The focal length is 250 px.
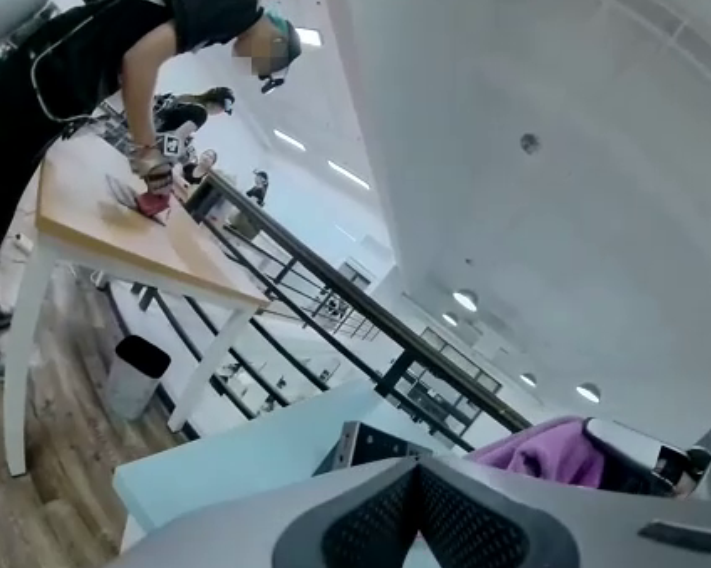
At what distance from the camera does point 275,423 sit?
35.6 centimetres

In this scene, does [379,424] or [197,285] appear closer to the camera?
[379,424]

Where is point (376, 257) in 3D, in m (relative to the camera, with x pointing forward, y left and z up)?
(6.131, -0.485, 0.647)

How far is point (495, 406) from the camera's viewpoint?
31.56 inches

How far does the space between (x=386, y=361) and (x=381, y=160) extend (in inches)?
236.73

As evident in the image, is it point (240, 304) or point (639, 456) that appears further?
point (240, 304)

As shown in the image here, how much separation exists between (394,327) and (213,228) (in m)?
1.17

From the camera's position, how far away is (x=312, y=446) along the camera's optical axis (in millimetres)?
353

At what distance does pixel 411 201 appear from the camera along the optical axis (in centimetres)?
346.3

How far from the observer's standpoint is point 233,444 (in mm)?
262

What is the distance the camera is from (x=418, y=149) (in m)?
2.67

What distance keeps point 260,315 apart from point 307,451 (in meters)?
3.00

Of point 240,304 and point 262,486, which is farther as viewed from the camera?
point 240,304

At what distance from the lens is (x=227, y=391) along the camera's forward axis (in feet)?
3.75

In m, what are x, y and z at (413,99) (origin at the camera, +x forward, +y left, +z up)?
(2.068, -0.426, 1.687)

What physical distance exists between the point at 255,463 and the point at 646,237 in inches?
125.10

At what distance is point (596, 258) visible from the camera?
84.03 inches
